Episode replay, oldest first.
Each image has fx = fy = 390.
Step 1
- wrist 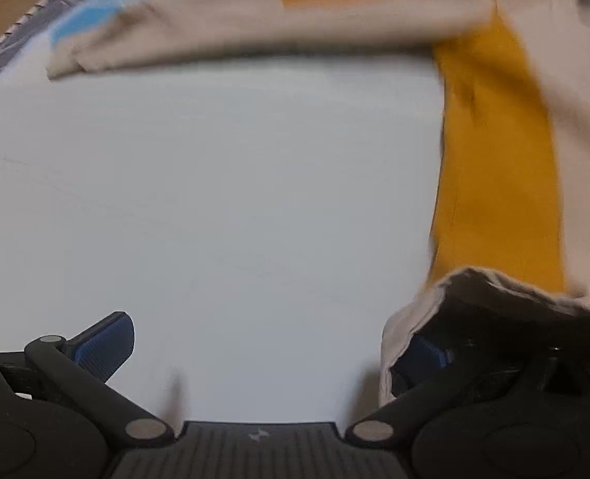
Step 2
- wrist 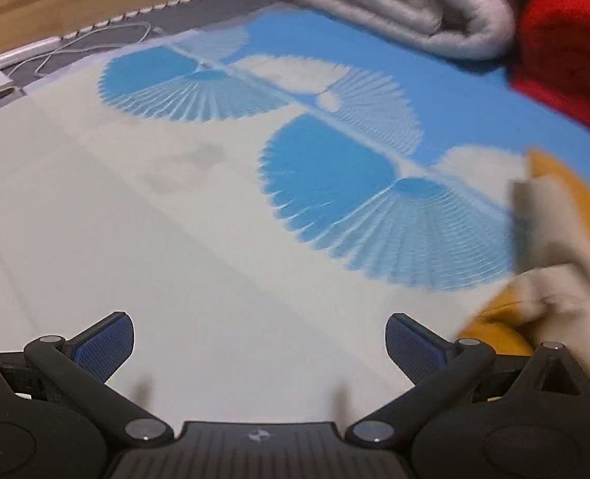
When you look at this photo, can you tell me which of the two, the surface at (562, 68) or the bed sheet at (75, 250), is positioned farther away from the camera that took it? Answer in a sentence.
Out of the surface at (562, 68) and the bed sheet at (75, 250), the one further from the camera is the surface at (562, 68).
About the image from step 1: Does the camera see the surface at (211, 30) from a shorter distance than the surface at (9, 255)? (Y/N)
N.
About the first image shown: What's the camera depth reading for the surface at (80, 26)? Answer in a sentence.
The camera is separated from the surface at (80, 26) by 502 mm.
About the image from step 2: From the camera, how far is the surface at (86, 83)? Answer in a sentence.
From where the picture was taken, the surface at (86, 83) is about 445 mm away.
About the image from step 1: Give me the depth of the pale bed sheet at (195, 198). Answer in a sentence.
The image puts the pale bed sheet at (195, 198) at a depth of 292 mm.
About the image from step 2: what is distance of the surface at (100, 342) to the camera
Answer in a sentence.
The image puts the surface at (100, 342) at a depth of 108 mm.
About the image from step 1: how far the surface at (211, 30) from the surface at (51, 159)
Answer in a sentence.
The surface at (51, 159) lies at a distance from the surface at (211, 30) of about 216 mm.
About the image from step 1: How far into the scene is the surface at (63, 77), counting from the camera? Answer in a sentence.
The camera is separated from the surface at (63, 77) by 421 mm.
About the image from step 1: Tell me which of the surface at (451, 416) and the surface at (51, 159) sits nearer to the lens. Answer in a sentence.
Of the surface at (451, 416) and the surface at (51, 159), the shallower in depth is the surface at (451, 416).
